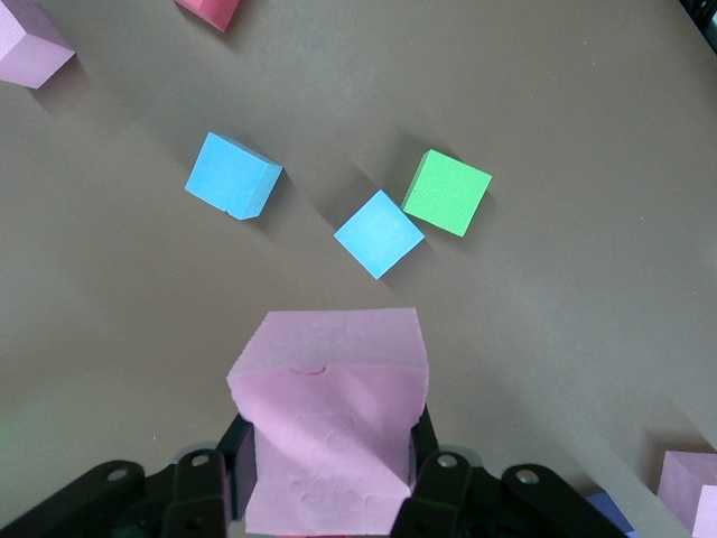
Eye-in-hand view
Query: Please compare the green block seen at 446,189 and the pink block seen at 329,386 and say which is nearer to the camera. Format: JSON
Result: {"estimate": "pink block"}
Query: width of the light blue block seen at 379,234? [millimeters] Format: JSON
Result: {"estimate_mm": 61}
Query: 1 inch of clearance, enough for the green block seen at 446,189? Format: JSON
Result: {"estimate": false}
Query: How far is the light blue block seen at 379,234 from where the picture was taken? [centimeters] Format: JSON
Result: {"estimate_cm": 40.4}
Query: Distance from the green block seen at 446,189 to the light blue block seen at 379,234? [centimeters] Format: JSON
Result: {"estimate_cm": 7.3}
